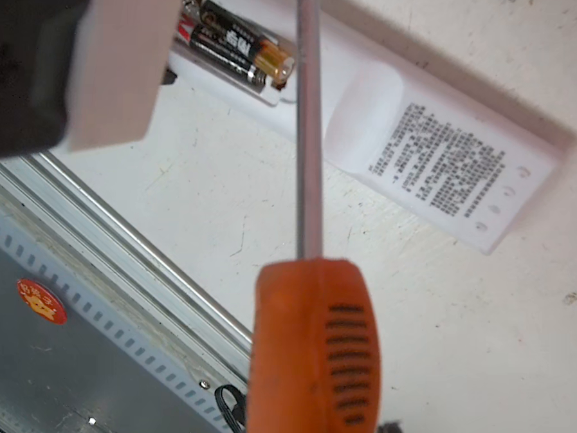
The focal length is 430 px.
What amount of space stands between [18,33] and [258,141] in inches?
6.27

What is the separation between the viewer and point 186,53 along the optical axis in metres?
0.179

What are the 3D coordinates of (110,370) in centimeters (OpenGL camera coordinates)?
(-16.2, -13.2, -41.5)

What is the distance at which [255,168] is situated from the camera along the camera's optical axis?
0.742 ft

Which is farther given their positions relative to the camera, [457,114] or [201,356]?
[201,356]

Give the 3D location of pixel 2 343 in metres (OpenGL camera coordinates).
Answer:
(-0.293, -0.122, -0.474)

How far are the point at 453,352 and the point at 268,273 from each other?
207 mm

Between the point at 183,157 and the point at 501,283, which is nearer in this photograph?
the point at 501,283

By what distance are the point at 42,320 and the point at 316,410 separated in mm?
418

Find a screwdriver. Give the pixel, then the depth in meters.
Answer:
(313,355), 0.063 meters

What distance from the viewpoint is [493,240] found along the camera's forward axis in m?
0.179

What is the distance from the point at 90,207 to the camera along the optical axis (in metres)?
0.298

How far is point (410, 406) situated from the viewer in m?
0.285

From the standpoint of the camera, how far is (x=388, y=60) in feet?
0.516

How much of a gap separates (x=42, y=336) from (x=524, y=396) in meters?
0.409

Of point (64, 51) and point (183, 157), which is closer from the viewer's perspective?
point (64, 51)

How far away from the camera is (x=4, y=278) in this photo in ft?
1.289

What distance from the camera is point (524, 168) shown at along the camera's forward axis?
0.161 meters
